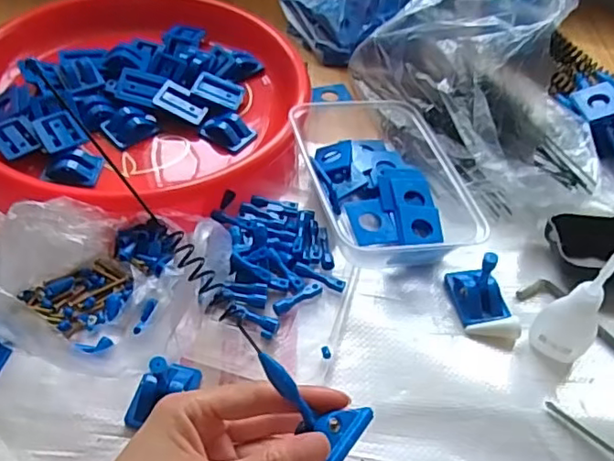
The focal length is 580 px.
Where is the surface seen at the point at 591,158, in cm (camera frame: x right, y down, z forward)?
(23.2, -5.9, 48.8)

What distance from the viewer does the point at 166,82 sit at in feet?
1.72

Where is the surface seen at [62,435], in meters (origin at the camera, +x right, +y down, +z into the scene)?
(-0.141, 0.118, 0.330)

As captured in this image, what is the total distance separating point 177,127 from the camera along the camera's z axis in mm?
512

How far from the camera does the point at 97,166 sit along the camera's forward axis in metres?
0.47

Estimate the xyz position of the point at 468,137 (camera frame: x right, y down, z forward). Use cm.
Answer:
(12.8, -7.4, 47.5)

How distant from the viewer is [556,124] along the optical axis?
51.9 cm

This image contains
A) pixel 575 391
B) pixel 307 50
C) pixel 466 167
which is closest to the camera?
pixel 575 391

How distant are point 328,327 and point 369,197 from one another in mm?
126

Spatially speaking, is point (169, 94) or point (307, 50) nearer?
point (169, 94)

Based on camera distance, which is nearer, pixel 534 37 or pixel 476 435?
pixel 476 435

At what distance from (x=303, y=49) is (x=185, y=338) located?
37.8 cm

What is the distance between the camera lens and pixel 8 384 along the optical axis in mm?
347

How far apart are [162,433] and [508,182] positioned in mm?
315

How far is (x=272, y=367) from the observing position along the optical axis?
0.28 meters

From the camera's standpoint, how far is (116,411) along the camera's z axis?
0.34 metres

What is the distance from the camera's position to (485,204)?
0.48 m

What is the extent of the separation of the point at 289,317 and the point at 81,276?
0.15 meters

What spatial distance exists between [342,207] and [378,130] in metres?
0.12

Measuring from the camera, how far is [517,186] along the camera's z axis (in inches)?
17.84

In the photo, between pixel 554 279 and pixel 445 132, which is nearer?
pixel 554 279

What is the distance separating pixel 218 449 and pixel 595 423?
0.23 m

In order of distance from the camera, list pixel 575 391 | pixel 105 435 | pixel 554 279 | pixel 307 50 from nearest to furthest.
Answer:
1. pixel 105 435
2. pixel 575 391
3. pixel 554 279
4. pixel 307 50
